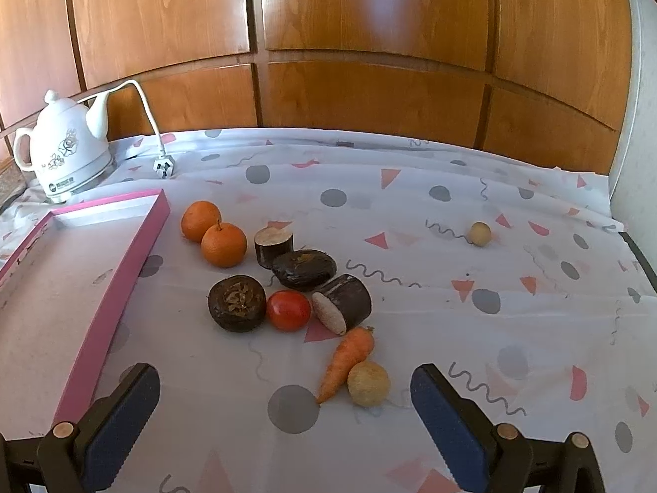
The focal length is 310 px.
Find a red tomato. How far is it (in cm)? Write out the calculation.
Location: (288, 310)
Edges: (266, 311), (311, 311)
Size in pixels = 311 - 266 = 45 px
Actual size ~ 3.0 cm
Distance = focal length * actual size / size in pixels = 310 * 3.0 / 45 = 20.7 cm
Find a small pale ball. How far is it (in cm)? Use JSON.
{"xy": [480, 233], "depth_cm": 27.1}
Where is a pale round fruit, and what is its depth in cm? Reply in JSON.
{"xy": [369, 382], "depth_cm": 16.0}
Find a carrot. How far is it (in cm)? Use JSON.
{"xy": [345, 362], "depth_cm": 17.9}
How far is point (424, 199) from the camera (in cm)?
34.0
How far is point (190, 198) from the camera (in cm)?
34.9
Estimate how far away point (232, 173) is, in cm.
37.3
